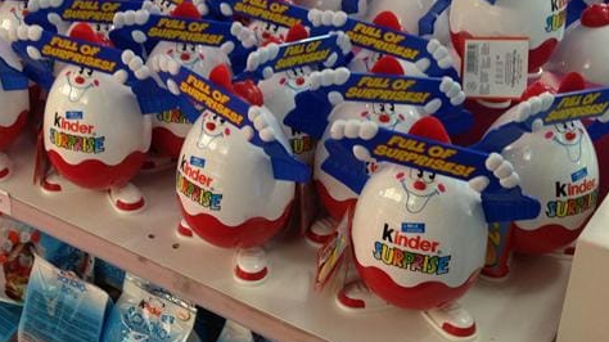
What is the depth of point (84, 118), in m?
1.049
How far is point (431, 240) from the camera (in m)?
0.855
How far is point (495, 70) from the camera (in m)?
1.077
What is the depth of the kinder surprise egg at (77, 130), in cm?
111.2
